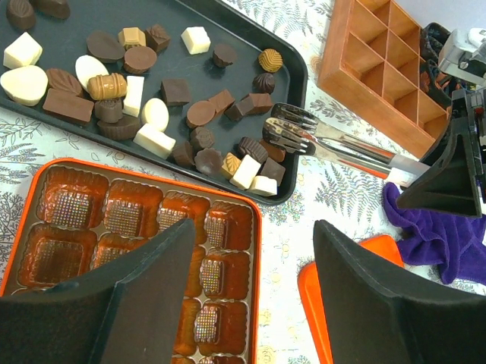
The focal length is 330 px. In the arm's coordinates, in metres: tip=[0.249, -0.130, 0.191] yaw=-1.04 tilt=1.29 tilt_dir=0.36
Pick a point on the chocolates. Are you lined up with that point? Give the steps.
Chocolates: at (134, 94)
Spot straight below the gripper: (153, 267)
Error right in the picture ≈ -0.043 m
Error up in the picture ≈ 0.158 m
Picture right, in the arm's axes = (cos(yaw), sin(yaw)) = (cos(-1.04), sin(-1.04)) = (0.506, -0.862)
Picture up, in the arm's axes = (-sin(yaw), cos(yaw)) = (0.862, 0.506)
Move = error right · picture right + error up · picture up = -0.043 · (0.506, -0.862) + 0.158 · (0.862, 0.506) = (0.114, 0.117) m
Target = tip + move = (0.249, -0.130) + (0.114, 0.117) = (0.363, -0.013) m
Length of the move = √(0.114² + 0.117²) = 0.163 m
Lined up (within 0.02 m)? 0.163 ≥ 0.02, so no
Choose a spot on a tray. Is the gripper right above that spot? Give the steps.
Tray: at (80, 23)
Spot straight below the gripper: (153, 267)
Error right in the picture ≈ -0.103 m
Error up in the picture ≈ 0.234 m
Picture right, in the arm's axes = (cos(yaw), sin(yaw)) = (cos(-1.04), sin(-1.04)) = (0.506, -0.862)
Picture up, in the arm's axes = (-sin(yaw), cos(yaw)) = (0.862, 0.506)
Move = error right · picture right + error up · picture up = -0.103 · (0.506, -0.862) + 0.234 · (0.862, 0.506) = (0.150, 0.207) m
Target = tip + move = (0.249, -0.130) + (0.150, 0.207) = (0.399, 0.077) m
Length of the move = √(0.150² + 0.207²) = 0.256 m
Lined up (within 0.02 m)? 0.256 ≥ 0.02, so no
